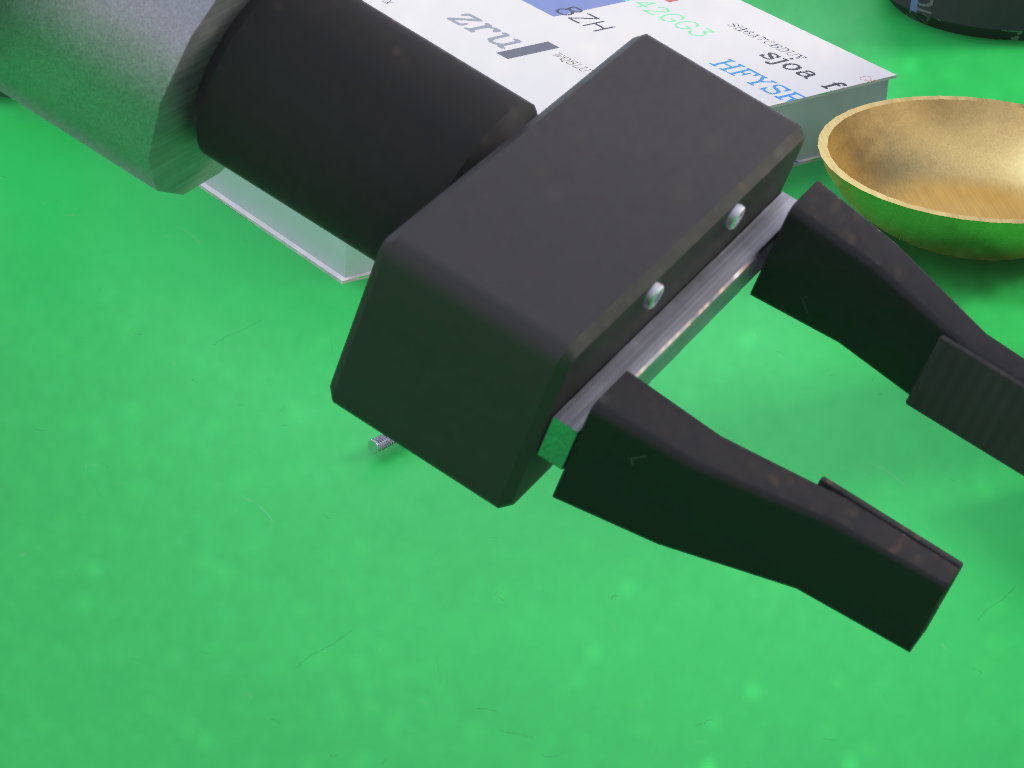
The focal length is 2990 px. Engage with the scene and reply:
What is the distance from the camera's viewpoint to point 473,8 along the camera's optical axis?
1032 mm

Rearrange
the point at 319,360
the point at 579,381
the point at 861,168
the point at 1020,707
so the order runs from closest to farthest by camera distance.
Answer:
the point at 579,381 < the point at 1020,707 < the point at 319,360 < the point at 861,168

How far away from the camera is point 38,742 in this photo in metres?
0.669

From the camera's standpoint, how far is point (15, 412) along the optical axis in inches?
31.74

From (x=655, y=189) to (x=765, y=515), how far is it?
0.070 m

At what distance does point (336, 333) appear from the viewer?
85.8cm

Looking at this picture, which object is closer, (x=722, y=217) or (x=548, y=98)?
(x=722, y=217)

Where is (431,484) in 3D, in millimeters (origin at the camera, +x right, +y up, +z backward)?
(-21, -26, -783)

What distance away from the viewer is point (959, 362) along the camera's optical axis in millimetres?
553

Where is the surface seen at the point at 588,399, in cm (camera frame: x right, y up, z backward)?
(1.3, -0.3, -51.4)

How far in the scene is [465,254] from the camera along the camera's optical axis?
509 millimetres

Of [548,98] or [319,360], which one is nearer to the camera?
[319,360]

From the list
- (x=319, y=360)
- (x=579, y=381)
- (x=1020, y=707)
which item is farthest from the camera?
(x=319, y=360)

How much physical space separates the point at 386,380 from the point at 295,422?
0.293 m

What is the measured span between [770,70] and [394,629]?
1.114 feet

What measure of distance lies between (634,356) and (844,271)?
0.058 meters

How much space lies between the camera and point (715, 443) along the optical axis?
0.507 m

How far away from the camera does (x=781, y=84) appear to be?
983 millimetres

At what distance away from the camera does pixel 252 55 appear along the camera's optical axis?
1.789 ft

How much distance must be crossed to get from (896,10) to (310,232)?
0.318 meters

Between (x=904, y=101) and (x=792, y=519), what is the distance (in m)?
0.489

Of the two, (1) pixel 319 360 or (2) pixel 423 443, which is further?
(1) pixel 319 360

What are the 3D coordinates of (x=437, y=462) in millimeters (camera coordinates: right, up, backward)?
(-13, -14, -522)
